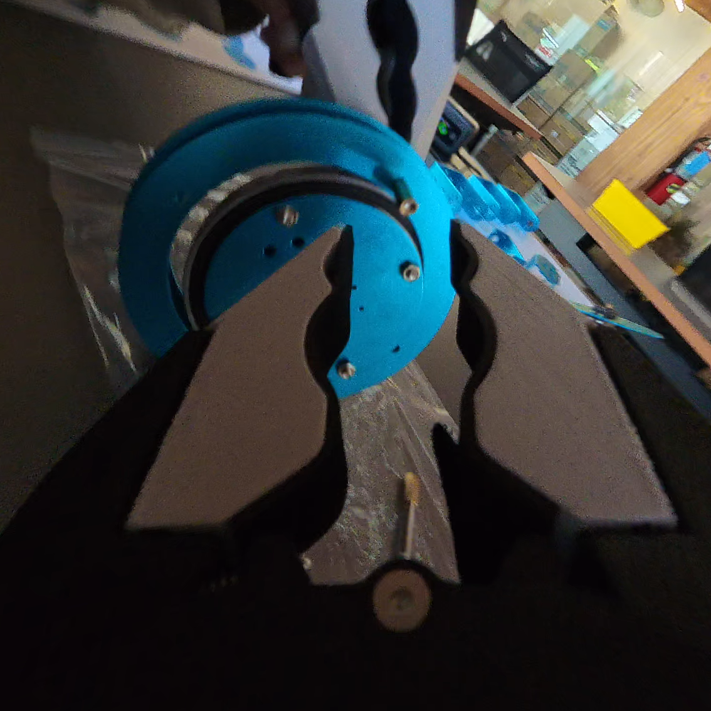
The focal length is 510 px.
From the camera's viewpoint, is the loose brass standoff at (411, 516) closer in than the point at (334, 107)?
No.
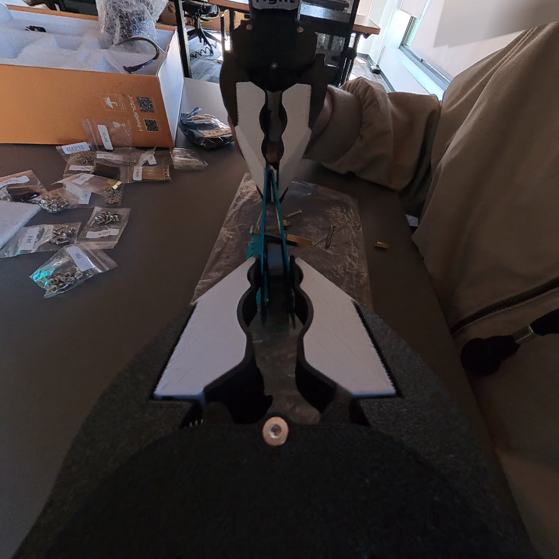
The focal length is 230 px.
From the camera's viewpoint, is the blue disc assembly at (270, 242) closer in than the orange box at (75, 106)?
Yes.
